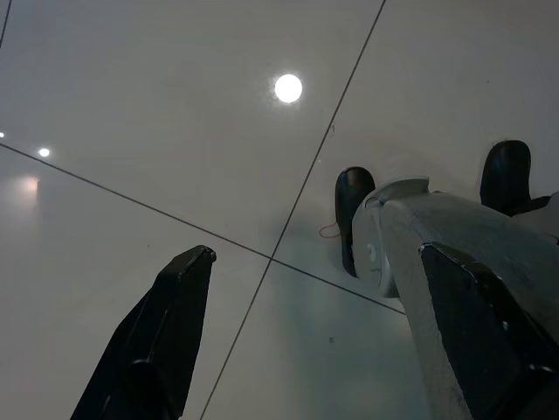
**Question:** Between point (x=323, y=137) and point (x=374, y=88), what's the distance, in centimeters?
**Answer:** 11.9 cm

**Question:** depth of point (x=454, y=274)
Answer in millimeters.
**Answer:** 91 mm

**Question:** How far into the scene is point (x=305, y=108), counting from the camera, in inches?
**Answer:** 23.3 in

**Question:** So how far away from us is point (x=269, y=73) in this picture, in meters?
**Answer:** 0.583 m

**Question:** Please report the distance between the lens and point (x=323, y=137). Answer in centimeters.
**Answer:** 60.6 cm

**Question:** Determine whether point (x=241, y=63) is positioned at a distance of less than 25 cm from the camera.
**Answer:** no

